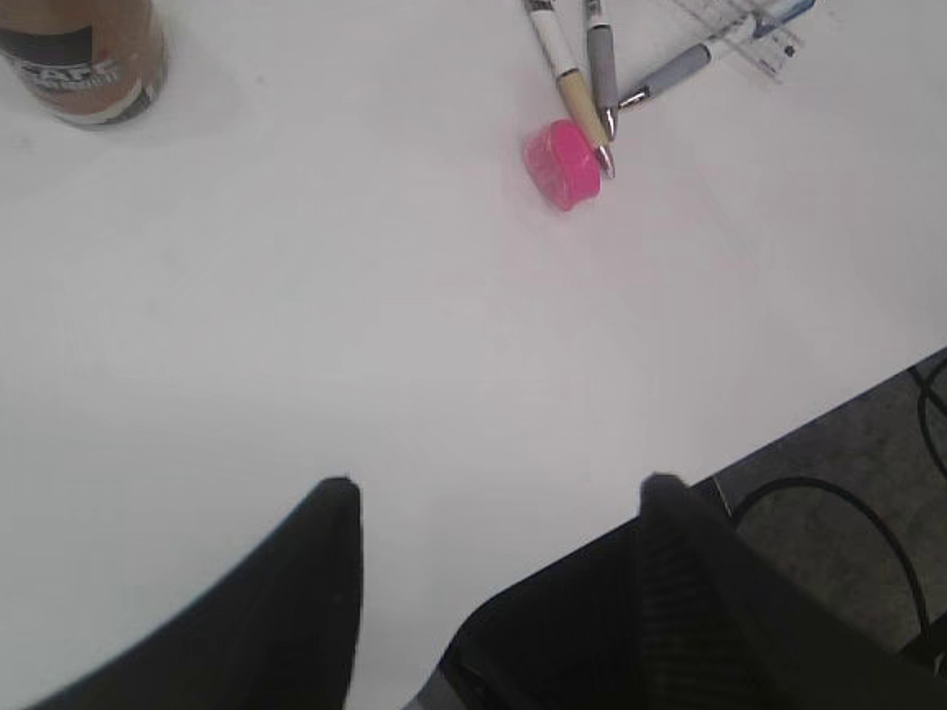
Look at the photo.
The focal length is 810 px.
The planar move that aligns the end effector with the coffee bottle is fourteen centimetres to the left and seven centimetres up.
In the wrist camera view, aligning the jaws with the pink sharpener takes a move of three centimetres to the right and one centimetre up.
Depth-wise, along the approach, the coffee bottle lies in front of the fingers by seventeen centimetres.
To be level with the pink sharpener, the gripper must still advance twenty-six centimetres.
